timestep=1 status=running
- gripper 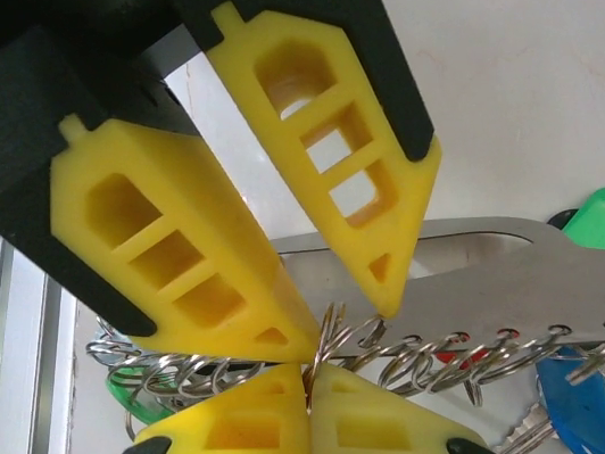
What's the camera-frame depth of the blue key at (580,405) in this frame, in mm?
126 millimeters.

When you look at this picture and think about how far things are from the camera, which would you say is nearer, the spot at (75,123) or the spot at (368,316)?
The spot at (75,123).

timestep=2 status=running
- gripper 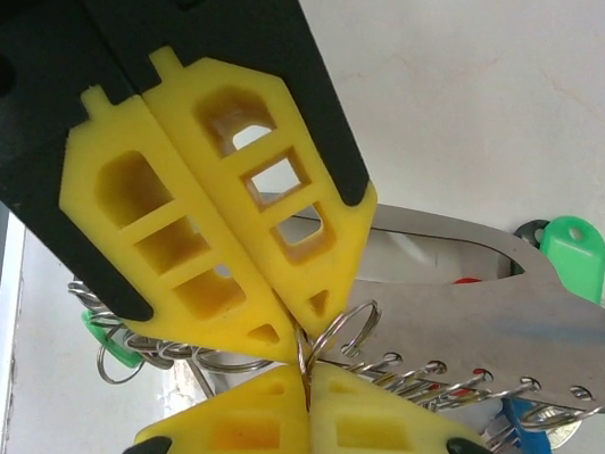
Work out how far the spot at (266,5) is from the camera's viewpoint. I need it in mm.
62 millimeters.

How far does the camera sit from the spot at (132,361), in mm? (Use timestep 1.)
119 millimeters.

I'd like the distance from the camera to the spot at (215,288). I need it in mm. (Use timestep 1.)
86 millimeters.

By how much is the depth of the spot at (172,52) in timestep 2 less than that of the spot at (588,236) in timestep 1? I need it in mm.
86 millimeters.

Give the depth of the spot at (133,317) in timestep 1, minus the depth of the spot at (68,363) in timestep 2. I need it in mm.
-91 millimeters.

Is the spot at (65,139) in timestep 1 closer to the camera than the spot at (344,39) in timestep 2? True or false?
True.

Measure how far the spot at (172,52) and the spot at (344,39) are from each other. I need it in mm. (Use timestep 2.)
147 millimeters.

